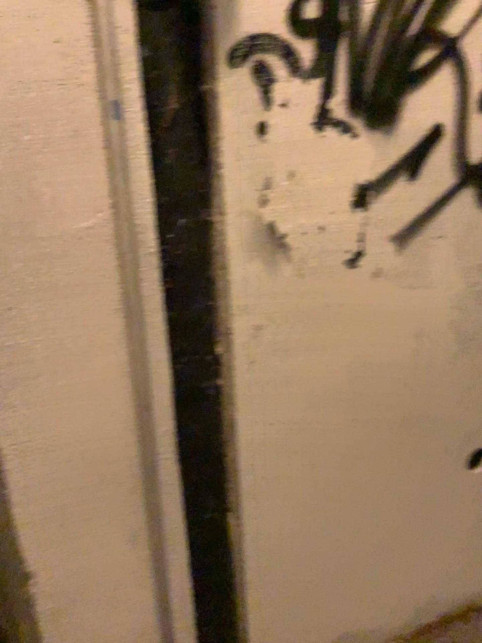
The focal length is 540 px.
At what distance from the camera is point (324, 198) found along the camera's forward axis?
104 cm

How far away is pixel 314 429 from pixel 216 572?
395mm

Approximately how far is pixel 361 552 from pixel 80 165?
116 centimetres

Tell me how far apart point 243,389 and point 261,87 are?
1.86 feet

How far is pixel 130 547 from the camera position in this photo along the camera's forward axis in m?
1.06

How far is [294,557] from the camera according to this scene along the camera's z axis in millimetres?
1286

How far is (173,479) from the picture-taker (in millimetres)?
1093

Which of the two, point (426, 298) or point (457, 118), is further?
point (426, 298)

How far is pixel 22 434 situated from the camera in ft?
3.00

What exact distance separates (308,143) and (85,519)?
0.82 m

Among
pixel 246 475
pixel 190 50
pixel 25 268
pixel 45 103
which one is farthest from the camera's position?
pixel 246 475

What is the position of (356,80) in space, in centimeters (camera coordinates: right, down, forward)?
(22, -45, 102)

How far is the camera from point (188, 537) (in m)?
1.17

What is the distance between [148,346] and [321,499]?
1.99 feet

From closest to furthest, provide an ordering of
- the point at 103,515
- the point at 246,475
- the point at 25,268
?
the point at 25,268
the point at 103,515
the point at 246,475

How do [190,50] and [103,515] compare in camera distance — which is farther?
[103,515]

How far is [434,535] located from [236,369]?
2.88 feet

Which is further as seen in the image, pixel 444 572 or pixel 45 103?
pixel 444 572

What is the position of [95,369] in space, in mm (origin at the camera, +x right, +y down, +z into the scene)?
(-253, 96, 938)

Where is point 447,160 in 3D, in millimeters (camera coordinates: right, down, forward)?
(426, -316, 1103)

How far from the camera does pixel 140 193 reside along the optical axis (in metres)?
0.90

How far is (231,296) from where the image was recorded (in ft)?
3.34

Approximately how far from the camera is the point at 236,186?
0.96 metres
